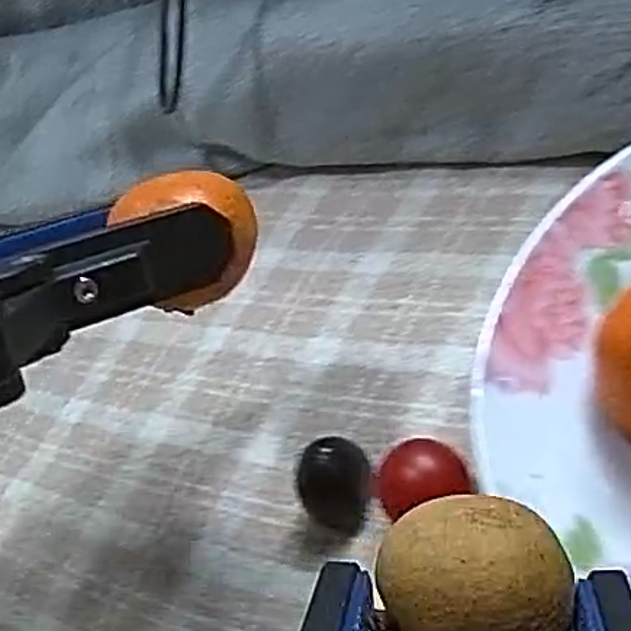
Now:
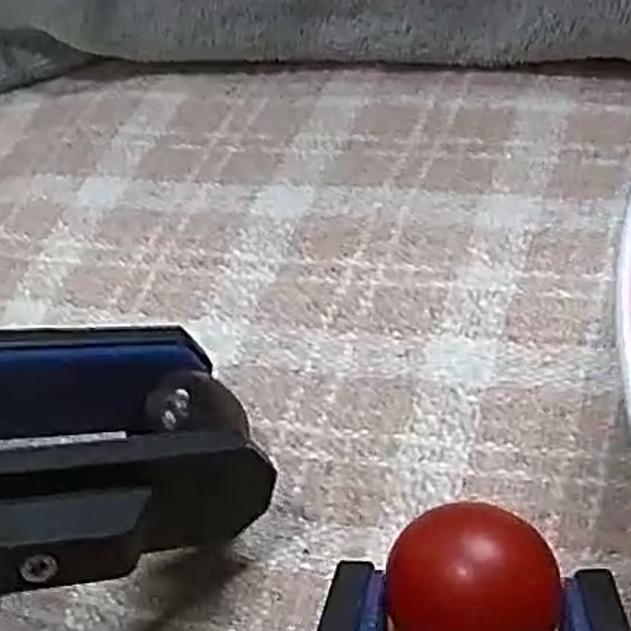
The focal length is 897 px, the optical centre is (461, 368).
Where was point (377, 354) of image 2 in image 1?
[411, 356]
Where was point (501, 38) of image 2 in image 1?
[517, 145]
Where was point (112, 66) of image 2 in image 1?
[279, 169]
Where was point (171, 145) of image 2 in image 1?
[313, 226]
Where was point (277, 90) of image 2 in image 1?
[383, 185]
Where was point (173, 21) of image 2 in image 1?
[313, 141]
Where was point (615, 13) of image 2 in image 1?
[582, 124]
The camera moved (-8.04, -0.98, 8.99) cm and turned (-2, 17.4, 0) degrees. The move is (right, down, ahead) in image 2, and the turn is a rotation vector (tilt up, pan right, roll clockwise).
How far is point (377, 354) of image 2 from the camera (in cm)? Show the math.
Same point in image 1: (411, 356)
Lens distortion: small
With the camera's turn undone = (411, 356) rotated by (2, -17.4, 0) degrees = (124, 323)
Shift in x = 124 - 377 = -253 px
Pixels from centre = 124 - 461 = -337 px
Depth = (focal length * move right - pixels from centre * move ahead) / shift = (897 * (-8.04) - (-337) * 8.99) / (-253) = (-7211.88 - (-3029.63)) / (-253) = -4182.25 / (-253) = 16.5 cm
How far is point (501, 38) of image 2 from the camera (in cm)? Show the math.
Same point in image 1: (517, 145)
Lens distortion: too large to triangulate
Estimated depth ≈ 20.0 cm
